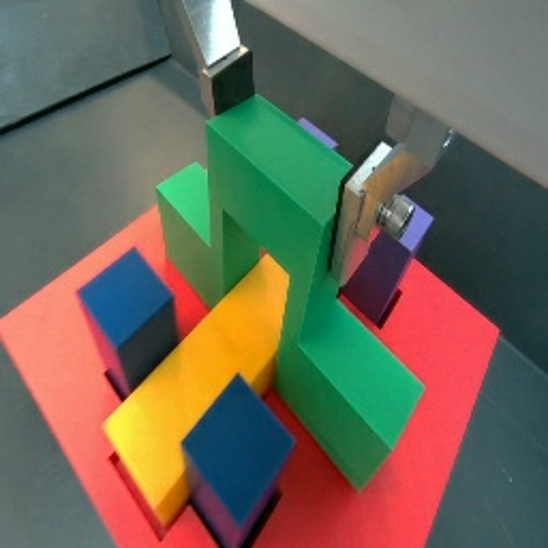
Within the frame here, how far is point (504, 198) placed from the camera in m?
0.266

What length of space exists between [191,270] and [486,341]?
20.0cm

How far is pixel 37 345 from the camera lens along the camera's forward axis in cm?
18.6

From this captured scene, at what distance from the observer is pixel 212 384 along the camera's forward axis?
0.522 ft

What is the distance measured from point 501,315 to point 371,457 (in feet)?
0.730

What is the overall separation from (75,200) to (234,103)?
23.8 centimetres

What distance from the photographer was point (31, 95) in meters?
0.357

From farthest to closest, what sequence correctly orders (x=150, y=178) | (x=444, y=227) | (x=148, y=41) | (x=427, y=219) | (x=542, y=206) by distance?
(x=148, y=41)
(x=150, y=178)
(x=444, y=227)
(x=542, y=206)
(x=427, y=219)

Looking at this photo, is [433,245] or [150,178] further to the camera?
[150,178]

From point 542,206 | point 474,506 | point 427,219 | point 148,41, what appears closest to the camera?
point 427,219

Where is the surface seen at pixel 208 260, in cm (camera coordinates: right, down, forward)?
(-3.3, -0.6, 18.6)

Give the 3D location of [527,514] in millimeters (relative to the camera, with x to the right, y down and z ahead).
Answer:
(178, 124, 228)

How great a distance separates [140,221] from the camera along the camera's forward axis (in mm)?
239

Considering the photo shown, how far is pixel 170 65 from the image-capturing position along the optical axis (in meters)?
0.450

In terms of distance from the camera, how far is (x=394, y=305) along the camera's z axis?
0.799 feet

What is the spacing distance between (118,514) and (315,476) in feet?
0.312

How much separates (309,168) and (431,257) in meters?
0.239

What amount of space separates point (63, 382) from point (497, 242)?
0.326m

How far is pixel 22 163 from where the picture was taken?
32.8 centimetres

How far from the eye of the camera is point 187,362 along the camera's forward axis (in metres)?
0.163

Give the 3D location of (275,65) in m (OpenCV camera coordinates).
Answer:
(0.008, -0.175, 0.372)

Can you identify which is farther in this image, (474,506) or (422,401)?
(474,506)

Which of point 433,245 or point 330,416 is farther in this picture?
point 433,245
